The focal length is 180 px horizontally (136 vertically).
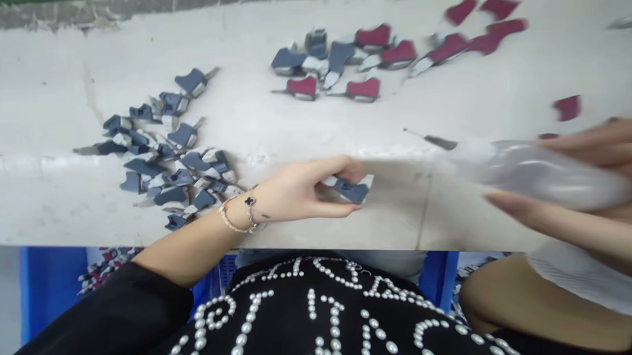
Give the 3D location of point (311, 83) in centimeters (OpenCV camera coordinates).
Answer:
(-0.6, -14.3, 20.5)

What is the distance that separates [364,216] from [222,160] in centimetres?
21.3

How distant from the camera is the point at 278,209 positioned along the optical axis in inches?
6.69

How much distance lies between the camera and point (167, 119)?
20.1 cm

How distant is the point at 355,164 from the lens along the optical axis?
0.179m

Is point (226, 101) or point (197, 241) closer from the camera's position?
point (197, 241)

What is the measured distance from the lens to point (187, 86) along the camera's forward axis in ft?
0.628

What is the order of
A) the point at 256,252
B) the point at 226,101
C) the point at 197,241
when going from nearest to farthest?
the point at 197,241 < the point at 226,101 < the point at 256,252

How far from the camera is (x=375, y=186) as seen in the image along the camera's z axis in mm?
246

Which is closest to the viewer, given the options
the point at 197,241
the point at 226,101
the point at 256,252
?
the point at 197,241

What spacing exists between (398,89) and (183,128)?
27.2 centimetres

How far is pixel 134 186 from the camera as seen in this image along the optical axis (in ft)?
0.668

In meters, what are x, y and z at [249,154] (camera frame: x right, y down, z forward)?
(-0.089, -0.040, 0.228)

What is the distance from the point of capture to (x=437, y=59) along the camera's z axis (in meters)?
0.218

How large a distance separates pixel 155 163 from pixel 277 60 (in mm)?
235

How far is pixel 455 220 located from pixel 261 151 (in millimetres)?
285

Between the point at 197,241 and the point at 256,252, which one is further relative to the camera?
the point at 256,252

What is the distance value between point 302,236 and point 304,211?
103mm

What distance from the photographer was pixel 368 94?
213mm

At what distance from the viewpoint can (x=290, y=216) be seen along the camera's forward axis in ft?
0.566

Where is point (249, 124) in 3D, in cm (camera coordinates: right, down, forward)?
(-8.8, -9.1, 22.2)

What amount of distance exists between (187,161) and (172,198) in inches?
2.62
